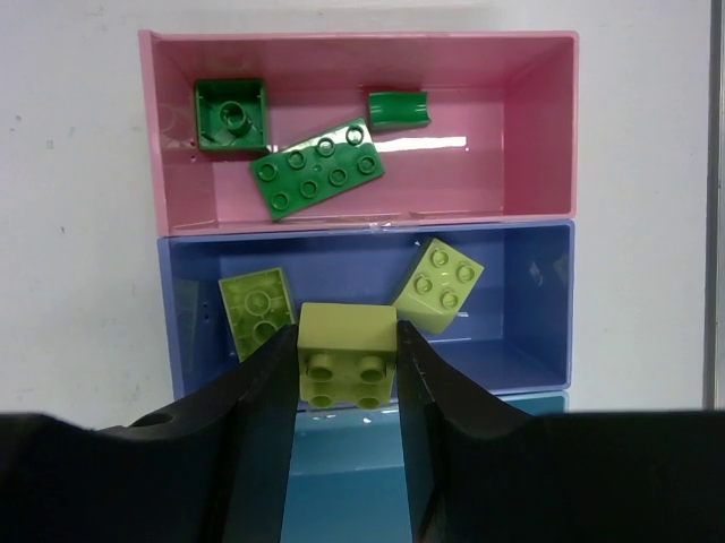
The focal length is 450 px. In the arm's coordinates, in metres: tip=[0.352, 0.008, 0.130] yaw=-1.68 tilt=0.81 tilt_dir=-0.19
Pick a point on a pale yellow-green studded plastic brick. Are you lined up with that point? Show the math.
Pale yellow-green studded plastic brick: pixel (346, 336)
Spot straight below the gripper: (349, 332)
Gap right in the picture: about -0.001 m
Gap up in the picture: about 0.001 m
Picture right, in the arm's axes = (cos(yaw), sin(yaw)) = (cos(-1.68), sin(-1.68)) = (-0.109, -0.994)
Picture up, in the arm's axes = (-sin(yaw), cos(yaw)) = (0.994, -0.109)
Move = gap right * picture right + gap up * picture up = -0.001 * (-0.109, -0.994) + 0.001 * (0.994, -0.109) = (0.001, 0.001) m
Goal = tip + move = (0.352, 0.008) + (0.001, 0.001) = (0.353, 0.009) m
Length of the move = sqrt(0.001^2 + 0.001^2) = 0.001 m
Lined up (within 0.02 m)? 0.001 < 0.02, so yes
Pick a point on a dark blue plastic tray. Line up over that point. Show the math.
Dark blue plastic tray: pixel (168, 303)
Spot straight below the gripper: (349, 332)
Gap right in the picture: about -0.067 m
Gap up in the picture: about 0.008 m
Picture right, in the arm's axes = (cos(yaw), sin(yaw)) = (cos(-1.68), sin(-1.68)) = (-0.109, -0.994)
Picture up, in the arm's axes = (-sin(yaw), cos(yaw)) = (0.994, -0.109)
Move = gap right * picture right + gap up * picture up = -0.067 * (-0.109, -0.994) + 0.008 * (0.994, -0.109) = (0.015, 0.066) m
Goal = tip + move = (0.352, 0.008) + (0.015, 0.066) = (0.367, 0.074) m
Length of the move = sqrt(0.015^2 + 0.066^2) = 0.068 m
Lined up before the move (within 0.02 m)? 0.068 >= 0.02, so no
